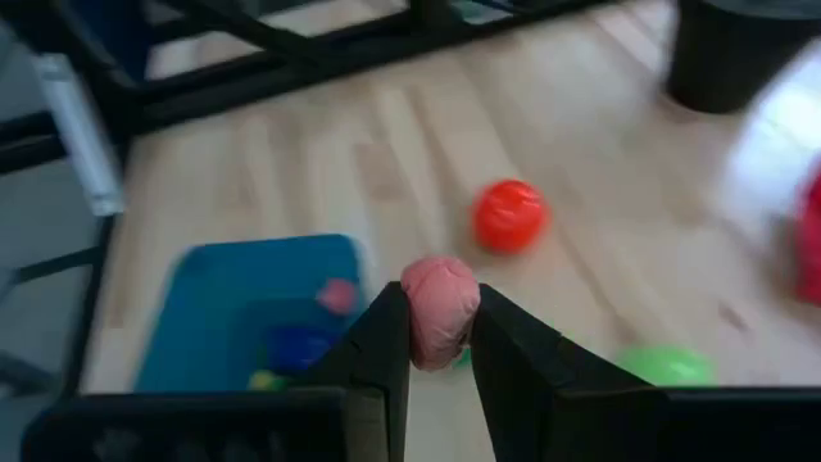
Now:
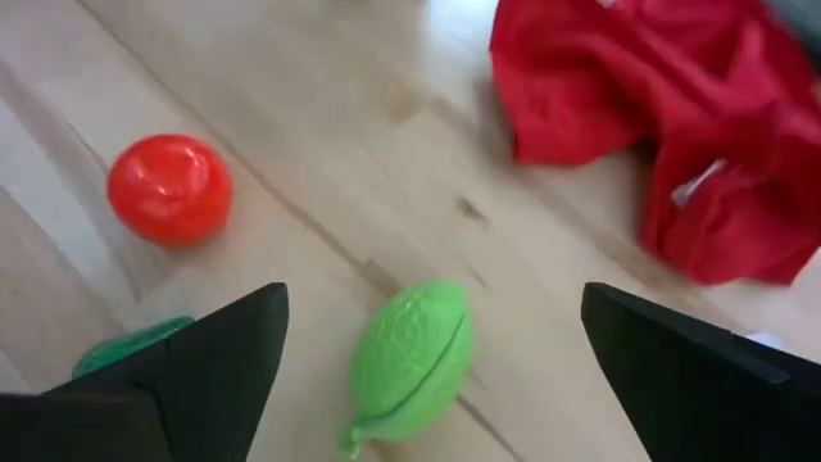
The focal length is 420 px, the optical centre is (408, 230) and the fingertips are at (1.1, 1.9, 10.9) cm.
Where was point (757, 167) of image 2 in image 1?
out of view
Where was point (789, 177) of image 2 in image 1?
out of view
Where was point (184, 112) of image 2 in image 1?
[519, 174]
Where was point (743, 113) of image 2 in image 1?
out of view
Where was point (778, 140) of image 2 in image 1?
out of view
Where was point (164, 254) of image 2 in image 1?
[478, 254]
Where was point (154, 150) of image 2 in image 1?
[508, 187]
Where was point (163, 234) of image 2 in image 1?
[491, 239]
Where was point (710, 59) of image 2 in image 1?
out of view
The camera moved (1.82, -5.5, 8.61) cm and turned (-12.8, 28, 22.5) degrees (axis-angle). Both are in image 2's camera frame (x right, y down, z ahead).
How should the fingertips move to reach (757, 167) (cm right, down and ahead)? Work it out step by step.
Same point in image 1: out of view, so can't triangulate
Depth ≈ 22.1 cm
Right of the camera ≈ 18.7 cm
Down from the camera ≈ -3.4 cm
From the fingertips = (right, down, depth) − fingertips = (18.7, -3.4, 22.1) − (1.1, 1.9, 10.9) = (17.6, -5.3, 11.2) cm
Between the fingers? no
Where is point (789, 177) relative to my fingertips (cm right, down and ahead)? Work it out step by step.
Same point in image 1: out of view, so can't triangulate
Depth ≈ 22.3 cm
Right of the camera ≈ 20.5 cm
Down from the camera ≈ -2.8 cm
From the fingertips = (right, down, depth) − fingertips = (20.5, -2.8, 22.3) − (1.1, 1.9, 10.9) = (19.4, -4.7, 11.4) cm
Between the fingers? no
